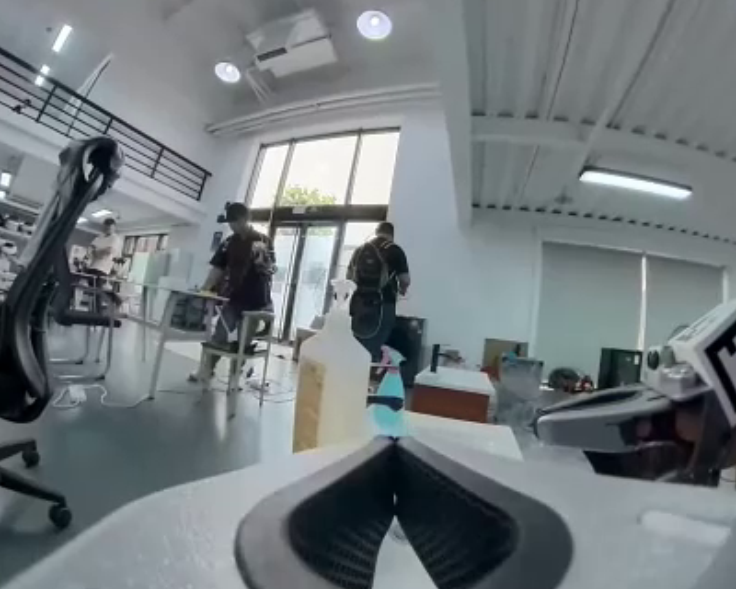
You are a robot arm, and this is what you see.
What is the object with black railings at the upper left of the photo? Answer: A balcony or upper walkway
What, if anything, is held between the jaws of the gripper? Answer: Nothing
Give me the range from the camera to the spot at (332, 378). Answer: 0.34 m
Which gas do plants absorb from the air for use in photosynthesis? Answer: Carbon dioxide
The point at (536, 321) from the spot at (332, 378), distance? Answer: 4.08 m
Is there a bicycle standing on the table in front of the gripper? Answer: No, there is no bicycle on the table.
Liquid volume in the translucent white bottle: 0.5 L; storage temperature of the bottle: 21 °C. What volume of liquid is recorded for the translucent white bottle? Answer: The recorded volume of liquid is 0.5 L.
